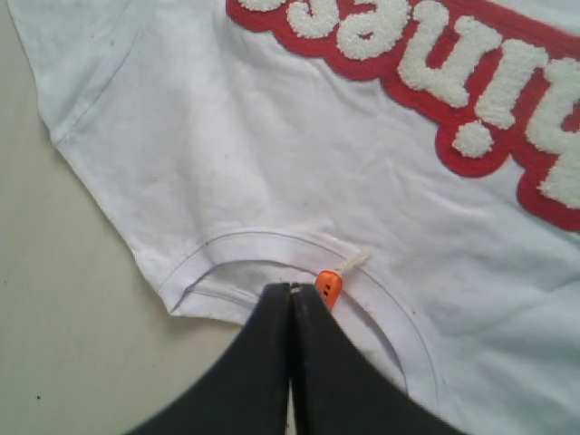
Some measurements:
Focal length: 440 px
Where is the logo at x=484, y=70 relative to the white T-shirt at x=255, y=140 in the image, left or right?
right

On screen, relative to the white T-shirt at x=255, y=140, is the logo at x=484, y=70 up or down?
up

